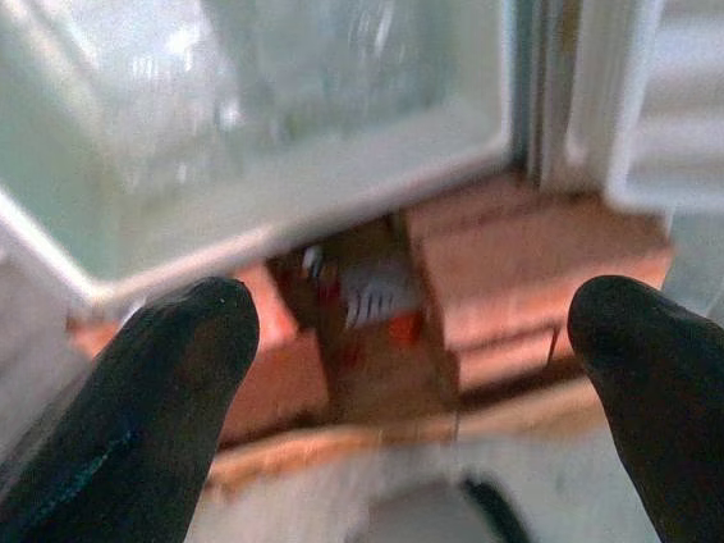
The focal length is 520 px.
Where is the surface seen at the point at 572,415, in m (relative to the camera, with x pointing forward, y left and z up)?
(0.524, -0.213, -0.146)

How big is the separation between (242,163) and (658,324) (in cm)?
48.4

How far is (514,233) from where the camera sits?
475 mm

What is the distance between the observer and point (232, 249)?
474 mm

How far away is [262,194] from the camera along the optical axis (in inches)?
19.56

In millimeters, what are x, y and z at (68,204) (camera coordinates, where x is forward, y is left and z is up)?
(446, 245, 56)

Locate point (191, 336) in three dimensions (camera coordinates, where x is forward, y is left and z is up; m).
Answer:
(0.075, 0.024, -0.009)

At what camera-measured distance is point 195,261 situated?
0.472 meters

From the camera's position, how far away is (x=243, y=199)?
49.7cm

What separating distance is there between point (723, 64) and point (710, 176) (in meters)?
0.070

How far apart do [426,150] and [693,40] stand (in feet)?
0.822

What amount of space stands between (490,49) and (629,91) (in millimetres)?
161

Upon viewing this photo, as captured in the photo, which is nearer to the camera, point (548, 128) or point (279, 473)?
point (548, 128)

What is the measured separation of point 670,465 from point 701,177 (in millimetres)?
312

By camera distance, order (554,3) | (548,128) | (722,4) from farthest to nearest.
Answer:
1. (548,128)
2. (554,3)
3. (722,4)

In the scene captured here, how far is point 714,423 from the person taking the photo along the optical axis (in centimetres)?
6.3

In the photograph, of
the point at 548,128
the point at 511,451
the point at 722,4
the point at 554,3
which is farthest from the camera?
the point at 511,451

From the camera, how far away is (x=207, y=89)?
0.468m

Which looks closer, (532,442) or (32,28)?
(32,28)

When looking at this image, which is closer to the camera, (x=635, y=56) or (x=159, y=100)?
(x=635, y=56)

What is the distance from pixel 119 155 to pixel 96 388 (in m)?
0.487

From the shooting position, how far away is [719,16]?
0.867 ft

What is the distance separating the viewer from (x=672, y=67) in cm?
28.4
